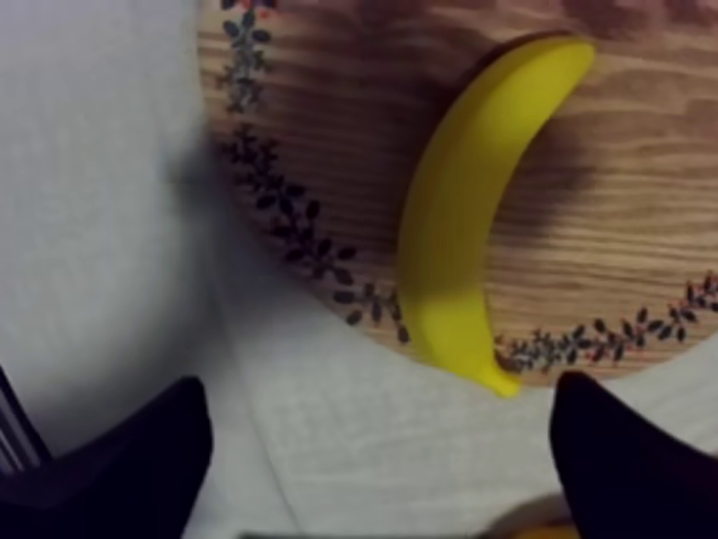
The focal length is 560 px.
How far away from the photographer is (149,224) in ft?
0.74

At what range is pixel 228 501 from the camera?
28.8 cm

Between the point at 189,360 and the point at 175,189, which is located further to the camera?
the point at 189,360

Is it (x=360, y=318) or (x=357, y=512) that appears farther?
(x=357, y=512)

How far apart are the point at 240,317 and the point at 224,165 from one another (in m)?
0.07

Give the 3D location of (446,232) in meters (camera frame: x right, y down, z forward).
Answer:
(0.030, -0.012, 0.187)

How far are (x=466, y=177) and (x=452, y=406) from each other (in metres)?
0.13

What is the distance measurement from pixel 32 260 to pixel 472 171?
0.20m

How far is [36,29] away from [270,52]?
0.350ft

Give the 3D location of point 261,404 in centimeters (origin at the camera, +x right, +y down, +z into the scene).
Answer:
(-4.7, 6.5, 26.1)

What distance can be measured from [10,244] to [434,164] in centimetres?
19.8

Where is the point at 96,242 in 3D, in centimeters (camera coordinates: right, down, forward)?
(-11.7, -1.2, 22.8)

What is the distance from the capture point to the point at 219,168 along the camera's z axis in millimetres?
207

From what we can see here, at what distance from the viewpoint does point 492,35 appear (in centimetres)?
19.5

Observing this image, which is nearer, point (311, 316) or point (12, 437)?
point (311, 316)

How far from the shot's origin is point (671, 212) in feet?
0.72

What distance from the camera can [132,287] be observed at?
0.24 m

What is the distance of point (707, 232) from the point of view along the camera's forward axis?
0.22 m

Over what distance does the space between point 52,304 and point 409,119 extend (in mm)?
186

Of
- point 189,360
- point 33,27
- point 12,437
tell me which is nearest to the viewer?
point 33,27

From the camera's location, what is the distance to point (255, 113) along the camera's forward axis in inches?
7.87

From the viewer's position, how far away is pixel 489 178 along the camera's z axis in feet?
0.60

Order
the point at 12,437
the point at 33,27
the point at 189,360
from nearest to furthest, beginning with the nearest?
1. the point at 33,27
2. the point at 189,360
3. the point at 12,437
